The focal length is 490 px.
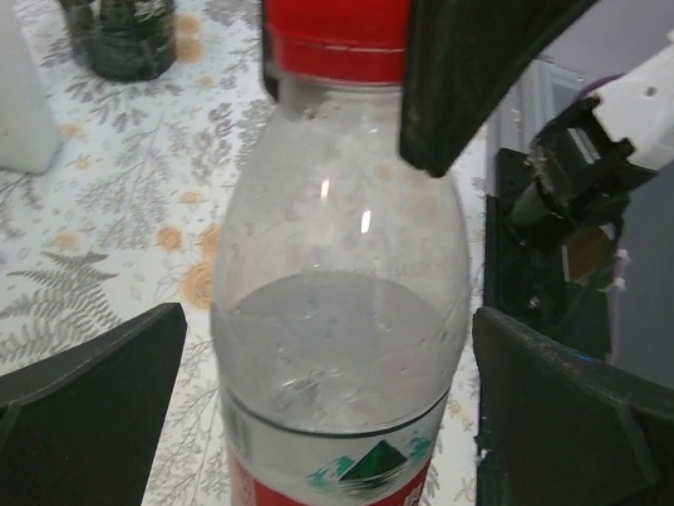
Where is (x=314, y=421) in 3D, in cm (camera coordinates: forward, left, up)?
(10.0, 0.5, -3.4)

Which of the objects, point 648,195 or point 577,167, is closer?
point 577,167

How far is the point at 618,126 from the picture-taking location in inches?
13.99

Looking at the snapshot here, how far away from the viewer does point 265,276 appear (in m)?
0.096

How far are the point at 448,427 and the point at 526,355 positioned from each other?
301 millimetres

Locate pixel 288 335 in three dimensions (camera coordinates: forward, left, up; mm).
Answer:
(97, 10, -16)

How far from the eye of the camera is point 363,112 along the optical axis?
3.36 inches

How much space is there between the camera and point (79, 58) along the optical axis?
46.8 centimetres

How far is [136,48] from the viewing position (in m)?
0.449

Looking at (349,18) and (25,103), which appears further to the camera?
(25,103)

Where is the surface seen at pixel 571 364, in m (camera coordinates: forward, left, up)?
(0.097, -0.046, -0.022)

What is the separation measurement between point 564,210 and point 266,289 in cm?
37.2

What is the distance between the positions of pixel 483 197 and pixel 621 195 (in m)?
0.149

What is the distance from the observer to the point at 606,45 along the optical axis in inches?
24.83

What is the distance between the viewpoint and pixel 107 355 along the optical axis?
0.101 m

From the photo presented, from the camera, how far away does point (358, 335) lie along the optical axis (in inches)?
3.74

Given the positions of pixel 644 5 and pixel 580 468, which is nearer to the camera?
pixel 580 468

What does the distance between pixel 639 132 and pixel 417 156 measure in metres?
0.334

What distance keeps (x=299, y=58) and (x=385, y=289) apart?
44 millimetres

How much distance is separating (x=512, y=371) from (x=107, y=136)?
1.435 ft

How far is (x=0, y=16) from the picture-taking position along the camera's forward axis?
12.16 inches

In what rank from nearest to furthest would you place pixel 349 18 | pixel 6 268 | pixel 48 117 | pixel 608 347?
pixel 349 18
pixel 6 268
pixel 48 117
pixel 608 347

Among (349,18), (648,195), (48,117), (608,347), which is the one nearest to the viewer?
(349,18)
